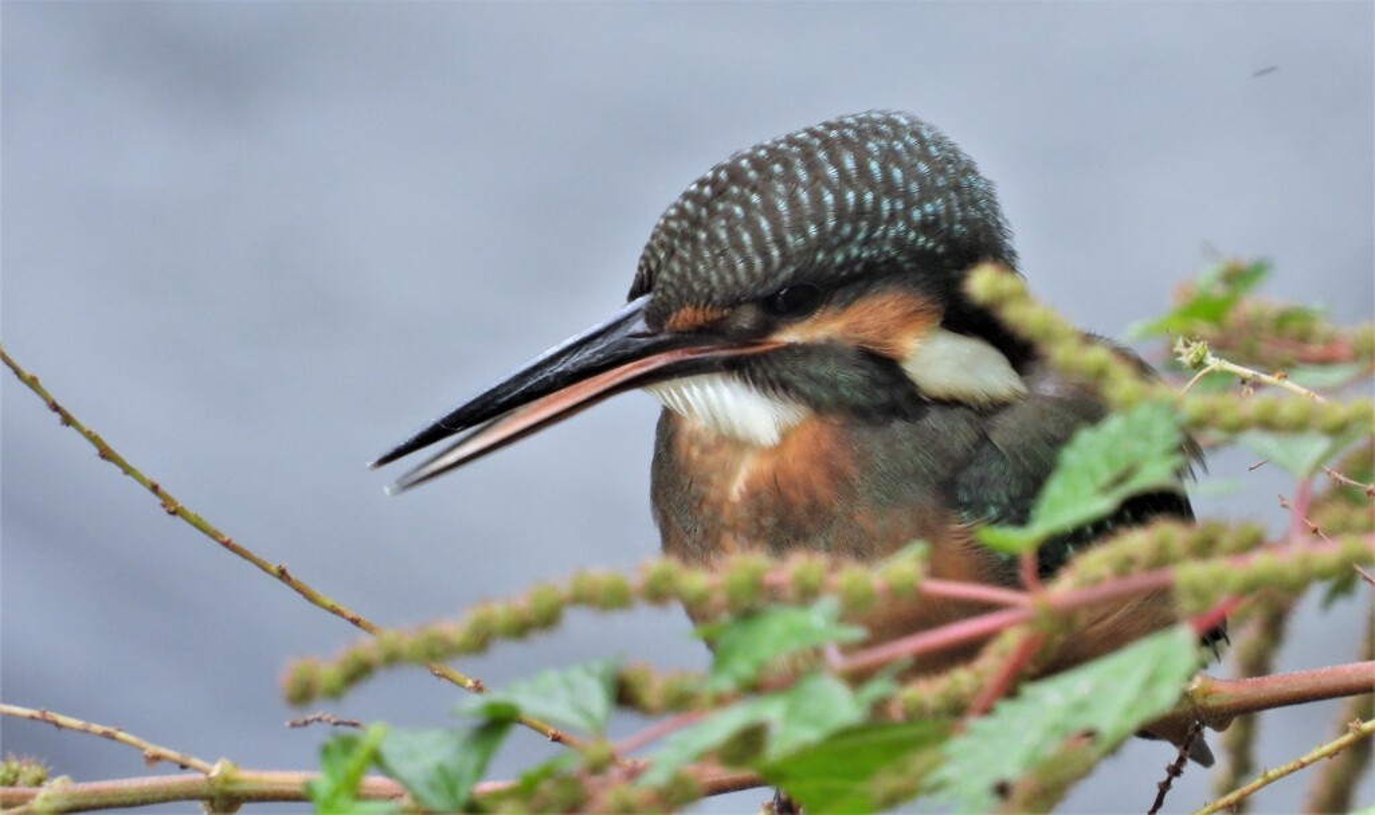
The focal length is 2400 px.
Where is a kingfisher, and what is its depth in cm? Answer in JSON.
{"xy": [825, 371], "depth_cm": 24.9}
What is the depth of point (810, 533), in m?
0.253
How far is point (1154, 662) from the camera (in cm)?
14.5
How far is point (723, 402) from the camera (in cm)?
25.1
